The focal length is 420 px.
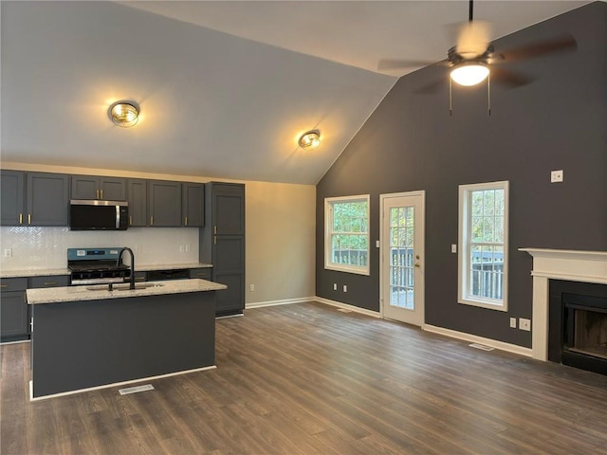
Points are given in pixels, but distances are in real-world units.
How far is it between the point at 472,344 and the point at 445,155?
8.17 ft

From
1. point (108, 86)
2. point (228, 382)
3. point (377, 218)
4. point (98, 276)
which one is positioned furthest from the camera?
point (377, 218)

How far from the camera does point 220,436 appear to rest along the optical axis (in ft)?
9.74

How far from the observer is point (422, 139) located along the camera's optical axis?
6090mm

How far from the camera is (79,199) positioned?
5.85m

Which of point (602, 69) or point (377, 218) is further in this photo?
point (377, 218)

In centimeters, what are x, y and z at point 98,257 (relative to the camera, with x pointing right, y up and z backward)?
(-300, -44, -618)

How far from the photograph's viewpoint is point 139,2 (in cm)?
392

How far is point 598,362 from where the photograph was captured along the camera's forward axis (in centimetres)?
420

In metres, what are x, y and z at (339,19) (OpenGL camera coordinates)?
(0.36, 2.09, -4.25)

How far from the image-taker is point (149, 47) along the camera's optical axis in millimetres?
4500

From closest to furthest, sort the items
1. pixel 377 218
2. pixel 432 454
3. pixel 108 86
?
pixel 432 454, pixel 108 86, pixel 377 218

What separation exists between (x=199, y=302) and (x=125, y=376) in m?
0.95

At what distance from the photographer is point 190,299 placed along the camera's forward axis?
4305 millimetres

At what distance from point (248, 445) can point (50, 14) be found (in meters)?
4.08

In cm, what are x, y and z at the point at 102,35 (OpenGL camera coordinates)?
(-200, 192, -422)

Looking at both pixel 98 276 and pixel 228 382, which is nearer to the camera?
pixel 228 382

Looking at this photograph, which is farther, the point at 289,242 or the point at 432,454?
the point at 289,242

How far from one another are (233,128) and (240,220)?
154cm

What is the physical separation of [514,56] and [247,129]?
141 inches

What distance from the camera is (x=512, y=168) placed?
495 cm

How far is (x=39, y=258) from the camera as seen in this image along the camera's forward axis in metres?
5.87

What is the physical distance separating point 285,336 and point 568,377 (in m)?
3.22
